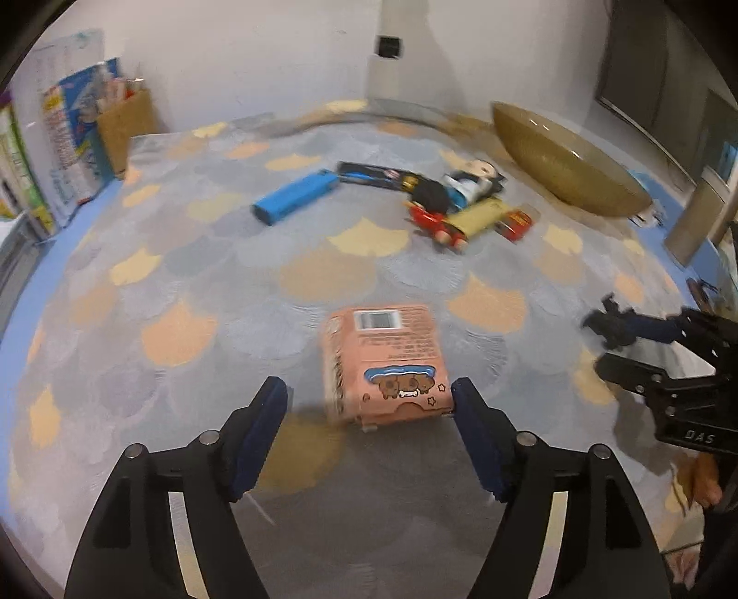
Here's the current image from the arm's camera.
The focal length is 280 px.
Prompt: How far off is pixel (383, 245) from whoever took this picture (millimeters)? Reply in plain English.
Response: Pixel (383, 245) appears at a camera distance of 191 millimeters.

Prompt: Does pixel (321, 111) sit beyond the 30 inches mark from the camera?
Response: No

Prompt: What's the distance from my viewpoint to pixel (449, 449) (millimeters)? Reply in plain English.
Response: From the lens, pixel (449, 449) is about 113 millimeters away.

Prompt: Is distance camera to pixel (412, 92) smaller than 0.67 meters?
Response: Yes

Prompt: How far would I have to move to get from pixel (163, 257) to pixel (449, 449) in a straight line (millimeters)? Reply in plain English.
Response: Measured point to point, pixel (163, 257) and pixel (449, 449) are 224 millimeters apart.

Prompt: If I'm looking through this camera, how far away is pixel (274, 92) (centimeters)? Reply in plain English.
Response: The camera is separated from pixel (274, 92) by 31.8 centimeters.

